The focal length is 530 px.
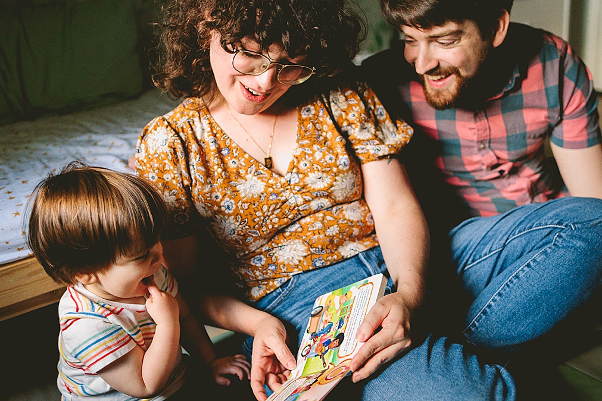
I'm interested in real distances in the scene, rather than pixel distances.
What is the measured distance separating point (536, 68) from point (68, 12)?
5.35 feet

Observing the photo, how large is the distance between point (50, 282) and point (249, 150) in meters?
0.57

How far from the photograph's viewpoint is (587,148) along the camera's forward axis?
1.12m

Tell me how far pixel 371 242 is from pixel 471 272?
198 millimetres

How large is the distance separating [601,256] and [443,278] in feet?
0.92

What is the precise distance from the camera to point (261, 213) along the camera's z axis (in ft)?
3.10

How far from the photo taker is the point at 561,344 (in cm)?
110

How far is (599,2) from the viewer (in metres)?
3.25

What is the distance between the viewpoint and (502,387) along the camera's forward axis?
76cm

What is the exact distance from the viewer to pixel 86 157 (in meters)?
1.35

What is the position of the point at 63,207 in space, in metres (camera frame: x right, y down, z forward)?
(-0.35, 0.01, 0.80)

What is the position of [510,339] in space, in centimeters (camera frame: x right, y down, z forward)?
(36, 24, 91)

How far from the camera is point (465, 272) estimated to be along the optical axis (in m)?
1.01

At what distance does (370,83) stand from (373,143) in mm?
215

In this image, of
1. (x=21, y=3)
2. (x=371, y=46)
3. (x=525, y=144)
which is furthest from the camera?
(x=371, y=46)

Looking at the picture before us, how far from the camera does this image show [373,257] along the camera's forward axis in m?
1.01

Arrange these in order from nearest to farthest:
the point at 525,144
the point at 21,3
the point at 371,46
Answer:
the point at 525,144
the point at 21,3
the point at 371,46

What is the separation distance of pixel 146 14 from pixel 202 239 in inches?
67.7

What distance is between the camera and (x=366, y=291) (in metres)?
0.85

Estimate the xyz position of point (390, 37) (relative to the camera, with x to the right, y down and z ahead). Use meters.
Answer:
(0.50, -0.91, 2.93)

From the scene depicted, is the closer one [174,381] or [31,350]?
[174,381]

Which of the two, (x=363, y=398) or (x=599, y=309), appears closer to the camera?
(x=363, y=398)
